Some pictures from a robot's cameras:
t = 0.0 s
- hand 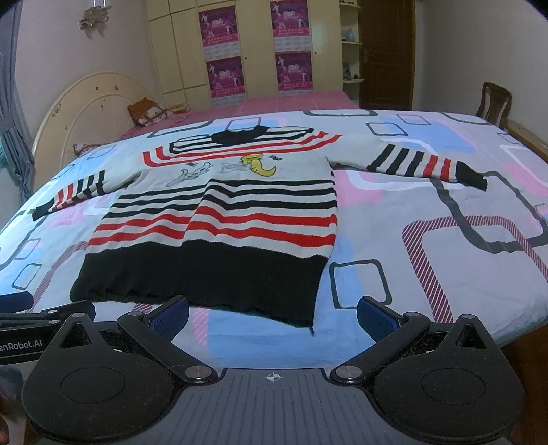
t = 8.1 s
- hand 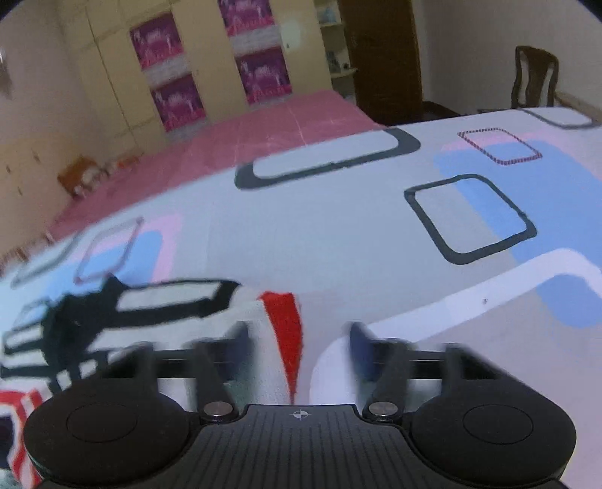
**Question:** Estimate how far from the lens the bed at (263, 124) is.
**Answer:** Roughly 1.338 metres from the viewpoint.

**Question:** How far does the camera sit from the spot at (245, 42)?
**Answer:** It's roughly 1.665 metres from the lens.

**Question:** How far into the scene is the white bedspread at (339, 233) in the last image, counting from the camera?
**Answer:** Approximately 0.237 metres.

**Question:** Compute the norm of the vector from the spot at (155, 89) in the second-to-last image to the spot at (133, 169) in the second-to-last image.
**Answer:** roughly 2.333 metres

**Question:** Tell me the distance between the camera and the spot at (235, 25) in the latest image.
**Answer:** Around 1.550 metres.

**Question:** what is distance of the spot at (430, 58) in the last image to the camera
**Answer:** Roughly 2.148 metres.

